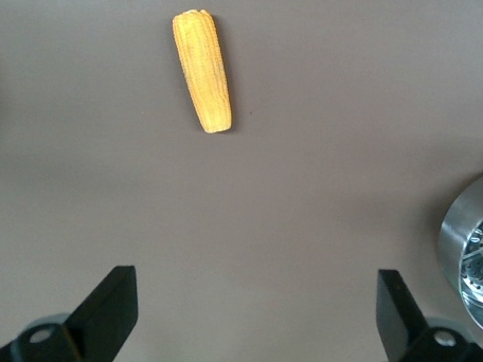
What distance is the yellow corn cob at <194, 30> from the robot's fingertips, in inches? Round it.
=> 15 inches
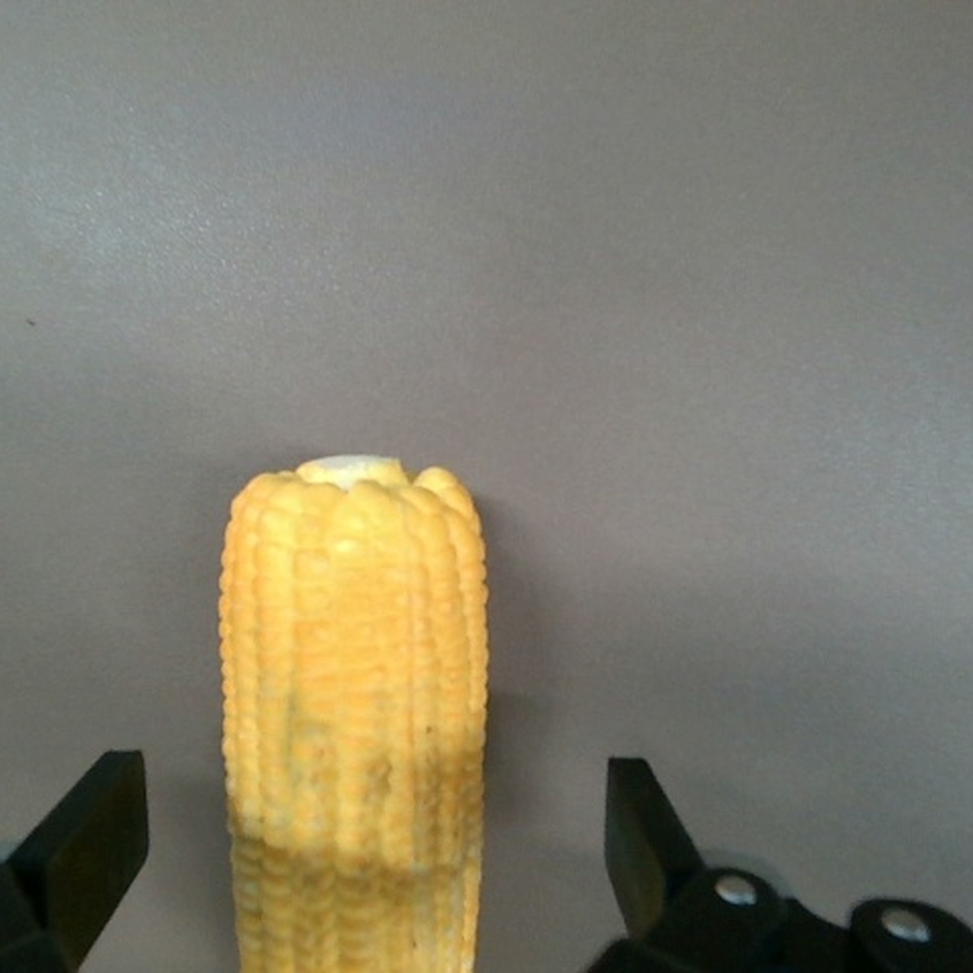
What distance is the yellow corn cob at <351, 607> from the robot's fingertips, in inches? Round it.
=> 2 inches
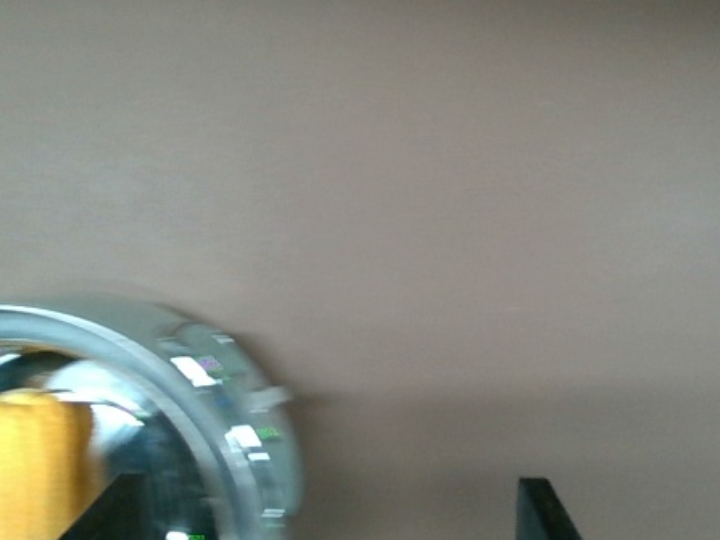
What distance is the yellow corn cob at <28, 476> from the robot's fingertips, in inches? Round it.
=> 8 inches
